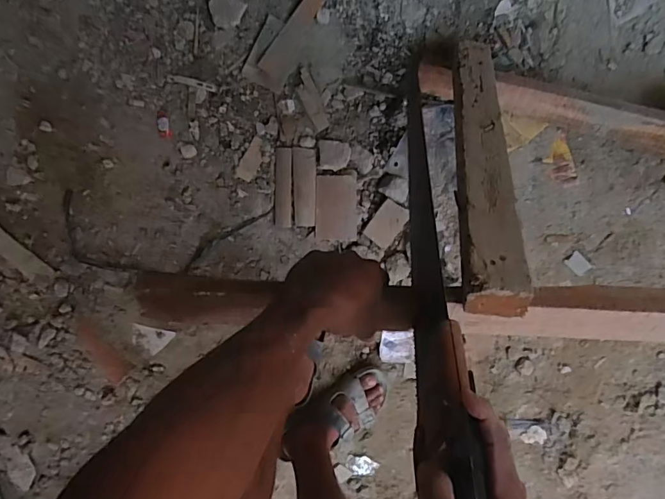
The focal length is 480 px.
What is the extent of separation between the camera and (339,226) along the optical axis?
36.46 inches

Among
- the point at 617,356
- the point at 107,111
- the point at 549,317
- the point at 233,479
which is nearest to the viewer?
the point at 233,479

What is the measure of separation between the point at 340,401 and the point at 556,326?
535 millimetres

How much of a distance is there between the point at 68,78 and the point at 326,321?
2.563 feet

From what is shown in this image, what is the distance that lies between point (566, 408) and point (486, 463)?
31.45 inches

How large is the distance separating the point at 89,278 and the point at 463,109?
0.748 m

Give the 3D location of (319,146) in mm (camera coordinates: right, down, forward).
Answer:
(-25, -197, 912)

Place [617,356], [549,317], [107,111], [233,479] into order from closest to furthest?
[233,479], [549,317], [107,111], [617,356]

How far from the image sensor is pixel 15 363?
93.5 centimetres

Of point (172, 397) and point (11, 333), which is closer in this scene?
point (172, 397)

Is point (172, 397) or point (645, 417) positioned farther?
point (645, 417)

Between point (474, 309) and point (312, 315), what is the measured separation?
17.8cm

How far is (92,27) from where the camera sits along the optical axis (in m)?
0.872

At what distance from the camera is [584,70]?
2.926 ft

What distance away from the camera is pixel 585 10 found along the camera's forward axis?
87.0 centimetres

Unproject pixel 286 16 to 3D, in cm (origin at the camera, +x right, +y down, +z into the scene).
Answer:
(-8.5, -42.6, 87.3)

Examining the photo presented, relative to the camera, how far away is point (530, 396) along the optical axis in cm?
101.6

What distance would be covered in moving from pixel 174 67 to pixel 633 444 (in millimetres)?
1228

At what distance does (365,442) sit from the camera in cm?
102.6

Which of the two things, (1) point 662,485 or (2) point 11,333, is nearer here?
(2) point 11,333

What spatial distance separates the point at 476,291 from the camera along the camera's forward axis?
45.0cm

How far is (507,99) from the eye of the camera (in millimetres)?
840

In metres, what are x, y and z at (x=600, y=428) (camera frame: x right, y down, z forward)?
(0.579, 0.386, 1.029)
